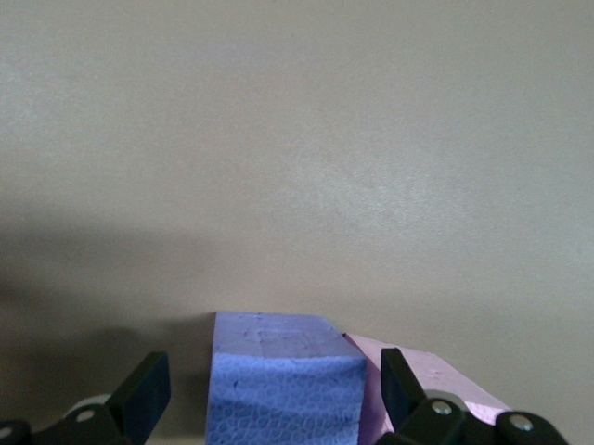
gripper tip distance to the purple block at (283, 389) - 32 mm.
